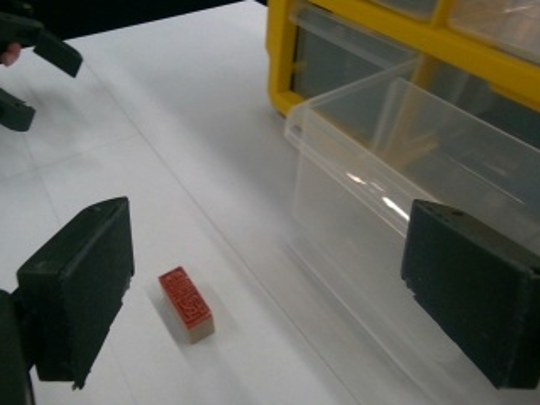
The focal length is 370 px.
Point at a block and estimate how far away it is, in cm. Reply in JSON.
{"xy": [186, 304], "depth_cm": 19.2}
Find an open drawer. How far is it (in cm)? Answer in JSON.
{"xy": [434, 159], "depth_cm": 20.2}
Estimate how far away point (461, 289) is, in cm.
7.8
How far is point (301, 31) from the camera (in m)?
0.298
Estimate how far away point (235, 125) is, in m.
0.346
